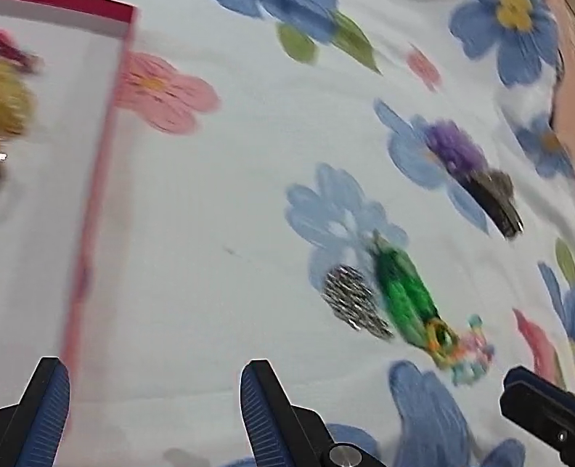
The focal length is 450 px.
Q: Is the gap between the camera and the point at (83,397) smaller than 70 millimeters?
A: no
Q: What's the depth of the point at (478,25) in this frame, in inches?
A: 26.5 inches
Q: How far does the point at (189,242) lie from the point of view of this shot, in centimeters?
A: 21.6 centimeters
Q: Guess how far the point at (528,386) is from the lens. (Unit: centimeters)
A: 18.5 centimeters
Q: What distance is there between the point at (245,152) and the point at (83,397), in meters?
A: 0.184 meters
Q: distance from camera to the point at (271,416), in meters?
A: 0.094 meters
